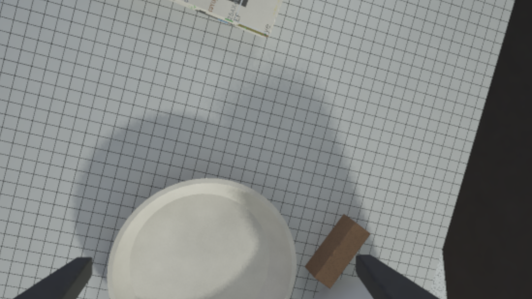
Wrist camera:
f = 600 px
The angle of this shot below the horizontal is 72 deg.
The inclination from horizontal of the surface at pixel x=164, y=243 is 0 deg.
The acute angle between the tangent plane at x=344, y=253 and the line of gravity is 90 deg.
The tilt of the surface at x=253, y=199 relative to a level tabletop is 58 deg.
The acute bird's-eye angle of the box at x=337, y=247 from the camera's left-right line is 52 deg.
